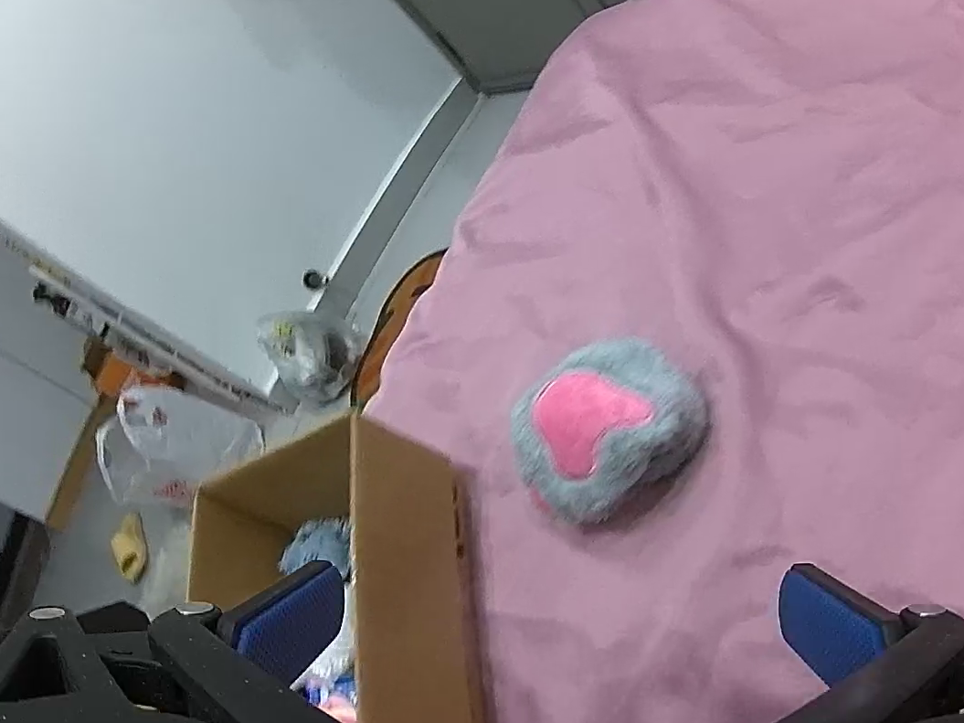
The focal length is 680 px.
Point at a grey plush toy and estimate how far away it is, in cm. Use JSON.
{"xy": [612, 420], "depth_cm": 28.7}
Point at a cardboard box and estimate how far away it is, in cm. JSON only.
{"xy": [419, 660], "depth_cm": 29.7}
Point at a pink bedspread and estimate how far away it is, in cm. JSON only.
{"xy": [942, 210], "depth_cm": 29.7}
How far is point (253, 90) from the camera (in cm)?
116.8
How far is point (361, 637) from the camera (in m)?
0.27
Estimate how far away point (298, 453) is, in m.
0.36
